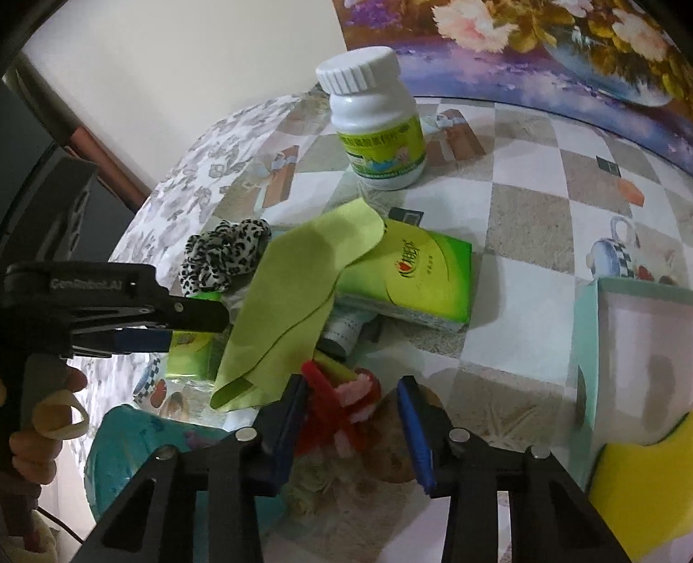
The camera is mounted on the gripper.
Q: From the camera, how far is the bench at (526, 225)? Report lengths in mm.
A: Roughly 156 mm from the viewpoint.
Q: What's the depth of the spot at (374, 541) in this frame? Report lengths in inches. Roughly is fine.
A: About 4 in.
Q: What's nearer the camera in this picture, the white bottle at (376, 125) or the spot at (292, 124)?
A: The white bottle at (376, 125) is in front.
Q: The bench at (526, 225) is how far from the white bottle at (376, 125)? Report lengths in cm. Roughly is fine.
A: Roughly 12 cm in a straight line.
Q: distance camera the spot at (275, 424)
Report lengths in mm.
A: Somewhere near 80 mm.
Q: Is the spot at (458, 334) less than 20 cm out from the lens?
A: yes
